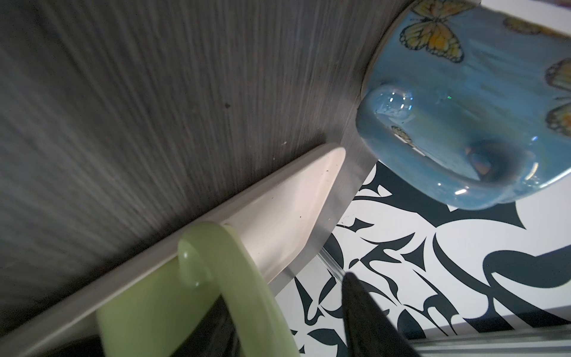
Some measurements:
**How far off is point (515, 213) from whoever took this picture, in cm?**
Depth: 33.3 cm.

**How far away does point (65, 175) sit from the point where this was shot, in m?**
Its depth is about 0.061 m.

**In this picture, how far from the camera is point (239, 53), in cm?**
Maybe 7.4 cm.

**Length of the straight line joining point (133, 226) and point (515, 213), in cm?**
Roughly 50.8 cm in a straight line.

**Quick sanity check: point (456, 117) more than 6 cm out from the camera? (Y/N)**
Y

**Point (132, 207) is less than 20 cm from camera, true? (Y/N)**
Y

